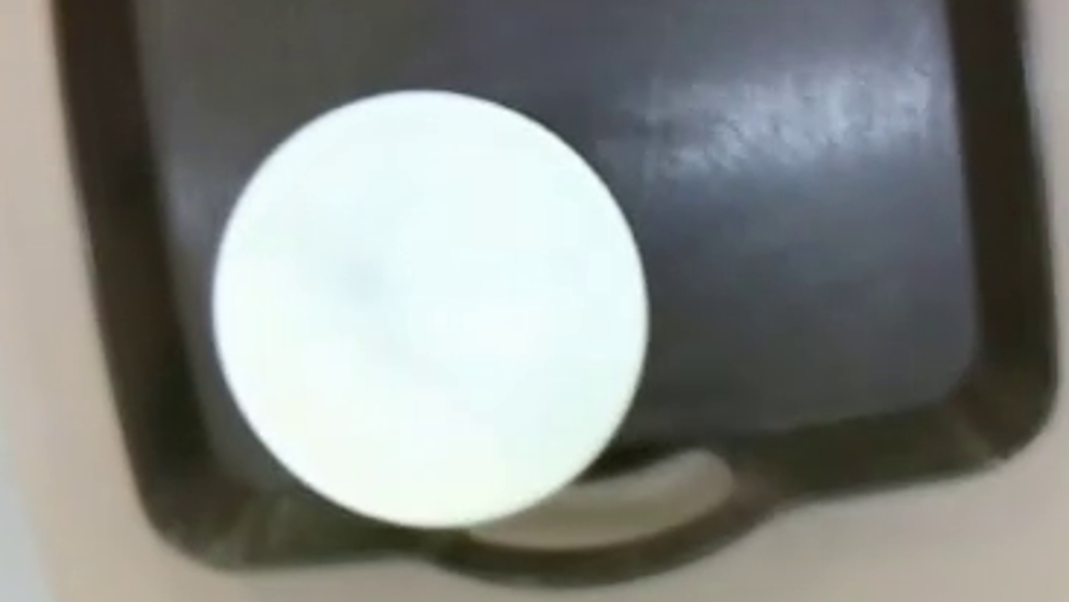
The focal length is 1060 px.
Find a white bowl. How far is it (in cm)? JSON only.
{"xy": [433, 314], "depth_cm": 25.5}
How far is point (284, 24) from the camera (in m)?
0.29
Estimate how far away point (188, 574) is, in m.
0.32
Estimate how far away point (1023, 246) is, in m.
0.30
